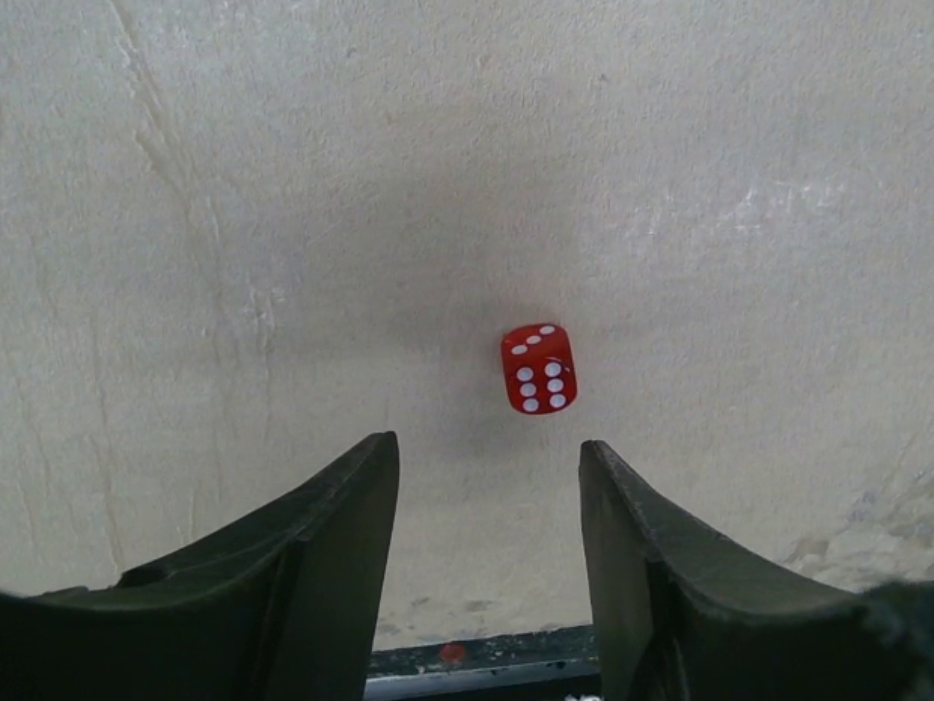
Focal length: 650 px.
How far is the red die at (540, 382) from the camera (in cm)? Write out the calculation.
Physical span ≈ 2.3 cm
Endpoints: (531, 326), (546, 414)
Apparent span = √((546 − 531)² + (414 − 326)²) = 89 px
Distance = focal length × physical span ÷ apparent span = 650 × 2.3 ÷ 89 = 16.8 cm
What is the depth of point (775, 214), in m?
0.161
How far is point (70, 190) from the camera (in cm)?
14.8
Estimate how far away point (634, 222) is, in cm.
16.0
